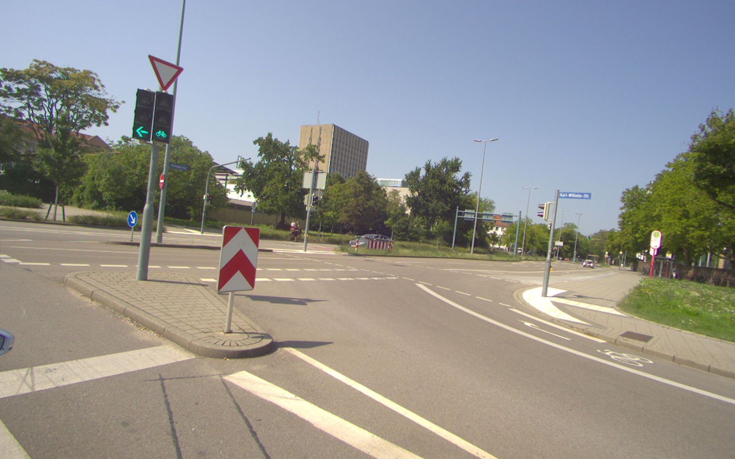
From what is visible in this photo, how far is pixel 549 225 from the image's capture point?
12715mm

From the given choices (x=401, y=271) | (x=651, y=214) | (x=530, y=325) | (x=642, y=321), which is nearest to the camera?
(x=530, y=325)

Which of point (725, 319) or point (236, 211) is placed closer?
point (725, 319)

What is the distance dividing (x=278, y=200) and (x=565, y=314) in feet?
128

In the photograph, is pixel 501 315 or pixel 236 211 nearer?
pixel 501 315

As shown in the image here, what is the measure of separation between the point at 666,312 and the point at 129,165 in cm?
3712

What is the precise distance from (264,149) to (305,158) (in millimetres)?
6047

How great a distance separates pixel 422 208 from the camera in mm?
79767

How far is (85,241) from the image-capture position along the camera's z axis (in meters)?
13.6

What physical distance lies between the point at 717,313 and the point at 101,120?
5858cm

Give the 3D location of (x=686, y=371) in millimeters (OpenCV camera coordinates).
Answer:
(5482, 2189, 6517)

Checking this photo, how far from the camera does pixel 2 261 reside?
727 centimetres

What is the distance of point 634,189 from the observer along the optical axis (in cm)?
5800

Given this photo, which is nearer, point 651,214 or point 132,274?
point 132,274

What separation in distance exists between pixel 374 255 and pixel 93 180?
32843mm

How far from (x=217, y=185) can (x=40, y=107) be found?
2790 centimetres

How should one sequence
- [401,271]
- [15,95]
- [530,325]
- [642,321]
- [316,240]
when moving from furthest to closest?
1. [15,95]
2. [316,240]
3. [401,271]
4. [642,321]
5. [530,325]

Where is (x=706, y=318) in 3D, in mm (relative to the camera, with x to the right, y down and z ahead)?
(9441, 2102, 10557)

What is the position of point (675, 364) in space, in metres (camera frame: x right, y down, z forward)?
(5.63, 2.20, 6.93)

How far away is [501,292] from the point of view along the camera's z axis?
41.9 ft

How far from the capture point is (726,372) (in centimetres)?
659

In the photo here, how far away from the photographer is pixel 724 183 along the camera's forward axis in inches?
774

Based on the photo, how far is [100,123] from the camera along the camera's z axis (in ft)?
164
